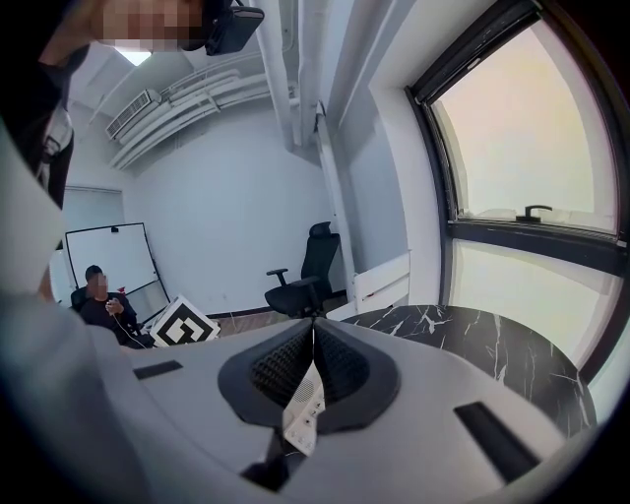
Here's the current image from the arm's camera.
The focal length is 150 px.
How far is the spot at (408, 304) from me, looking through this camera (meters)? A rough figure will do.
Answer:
Approximately 0.73 meters
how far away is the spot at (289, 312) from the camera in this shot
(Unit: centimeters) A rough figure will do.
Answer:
Approximately 118 centimeters
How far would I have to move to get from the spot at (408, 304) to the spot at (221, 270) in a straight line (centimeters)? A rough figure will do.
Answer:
Approximately 214 centimeters
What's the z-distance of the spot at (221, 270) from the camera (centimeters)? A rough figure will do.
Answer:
Approximately 185 centimeters
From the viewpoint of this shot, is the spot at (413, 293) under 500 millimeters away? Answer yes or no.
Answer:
No
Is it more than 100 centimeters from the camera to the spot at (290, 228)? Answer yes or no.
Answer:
Yes
